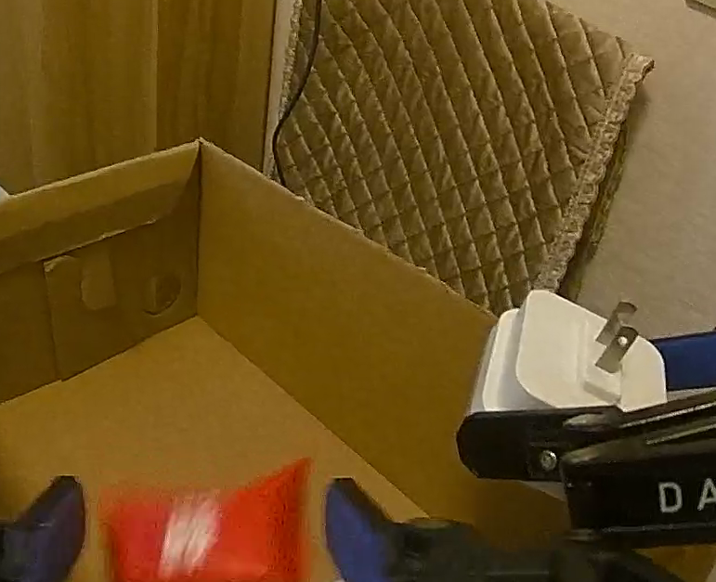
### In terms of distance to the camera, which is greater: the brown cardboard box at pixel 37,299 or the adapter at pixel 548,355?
the brown cardboard box

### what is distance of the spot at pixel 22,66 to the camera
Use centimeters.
~61.2 cm

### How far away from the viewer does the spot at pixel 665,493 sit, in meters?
~0.112 m

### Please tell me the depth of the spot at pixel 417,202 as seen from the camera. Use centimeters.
~75.9 cm

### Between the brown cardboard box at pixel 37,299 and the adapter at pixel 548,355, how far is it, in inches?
~10.4 in

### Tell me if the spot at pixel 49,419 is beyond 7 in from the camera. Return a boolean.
true

